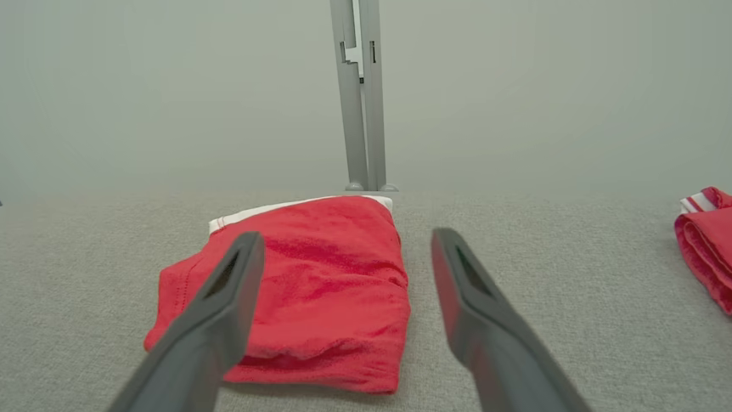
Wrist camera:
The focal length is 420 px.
**Question:** Which is at a greater distance from the camera, the point at (318, 254) or the point at (537, 18)? Reply in plain English.
**Answer:** Farther: the point at (537, 18)

**Question:** For this image, determine the depth of the point at (440, 62). Measure in inches. Reply in plain English.
**Answer:** Approximately 27.7 inches.

**Question:** Tell me the distance from the camera to the point at (124, 87). Measure in inches. Reply in plain English.
**Answer:** The depth is 33.1 inches.

**Question:** Depth to the point at (498, 102), please. Measure in inches. Reply in plain English.
**Answer:** Approximately 28.3 inches.

**Question:** With the point at (532, 282) as zero, what's the depth of the point at (212, 34) (inches)? Reply in plain English.
**Answer:** That's about 17.3 inches.

